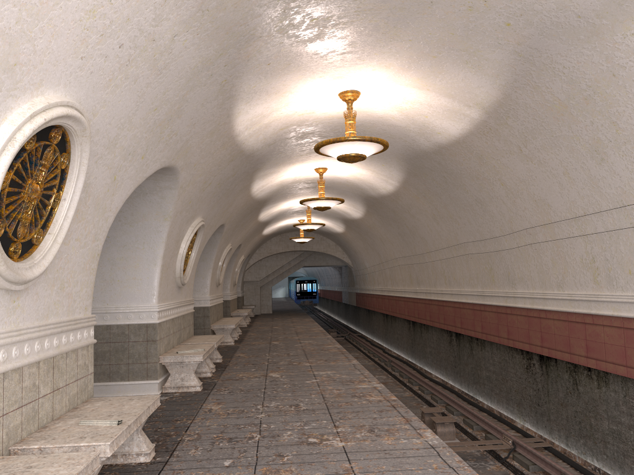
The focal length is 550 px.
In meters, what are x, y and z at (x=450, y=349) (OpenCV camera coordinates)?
(3.12, 2.63, 12.86)

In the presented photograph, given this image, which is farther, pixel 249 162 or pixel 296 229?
pixel 296 229

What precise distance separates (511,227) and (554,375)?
2.30 meters

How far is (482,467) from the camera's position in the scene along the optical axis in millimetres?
7581

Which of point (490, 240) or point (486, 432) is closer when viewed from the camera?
point (486, 432)

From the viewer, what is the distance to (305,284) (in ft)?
163

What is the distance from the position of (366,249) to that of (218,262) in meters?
7.95

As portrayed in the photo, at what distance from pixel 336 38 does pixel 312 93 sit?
1.58 meters

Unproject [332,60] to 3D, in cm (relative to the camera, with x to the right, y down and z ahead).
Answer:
(17, -201, 624)

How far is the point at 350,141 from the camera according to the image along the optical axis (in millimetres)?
6976

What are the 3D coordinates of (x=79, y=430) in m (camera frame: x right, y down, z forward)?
(-1.61, 1.31, 3.72)

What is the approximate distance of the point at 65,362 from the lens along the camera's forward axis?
4318 millimetres

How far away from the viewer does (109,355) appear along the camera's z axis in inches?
297

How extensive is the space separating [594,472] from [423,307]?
799 centimetres

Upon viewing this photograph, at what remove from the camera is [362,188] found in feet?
45.2

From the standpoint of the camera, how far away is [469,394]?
11441mm

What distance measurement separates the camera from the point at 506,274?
9.29 m

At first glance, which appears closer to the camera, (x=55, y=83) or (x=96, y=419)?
(x=55, y=83)

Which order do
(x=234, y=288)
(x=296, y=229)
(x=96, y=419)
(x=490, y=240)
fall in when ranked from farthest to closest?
(x=296, y=229), (x=234, y=288), (x=490, y=240), (x=96, y=419)

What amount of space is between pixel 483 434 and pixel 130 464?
6.06 meters

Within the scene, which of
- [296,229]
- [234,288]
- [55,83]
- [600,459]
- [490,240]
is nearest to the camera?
[55,83]

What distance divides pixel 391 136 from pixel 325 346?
18.5 feet

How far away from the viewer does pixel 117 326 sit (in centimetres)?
760
